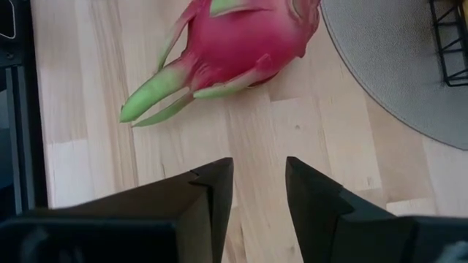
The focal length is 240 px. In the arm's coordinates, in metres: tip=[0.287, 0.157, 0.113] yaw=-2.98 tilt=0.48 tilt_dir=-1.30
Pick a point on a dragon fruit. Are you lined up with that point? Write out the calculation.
Dragon fruit: at (241, 36)
Going straight down, the gripper lands at: (253, 165)
Offset right in the image ≈ -0.009 m
Offset up in the image ≈ 0.086 m
Image right, in the arm's axes = (cos(yaw), sin(yaw)) = (cos(-2.98), sin(-2.98)) = (-0.987, -0.161)
Image up, in the arm's axes = (-sin(yaw), cos(yaw)) = (0.161, -0.987)
Move = offset right * image right + offset up * image up = -0.009 * (-0.987, -0.161) + 0.086 * (0.161, -0.987) = (0.023, -0.083) m
Target = tip + move = (0.287, 0.157) + (0.023, -0.083) = (0.310, 0.074) m
Length of the move = sqrt(0.023^2 + (-0.083)^2) = 0.086 m
Lined up (within 0.02 m)? 0.086 >= 0.02, so no
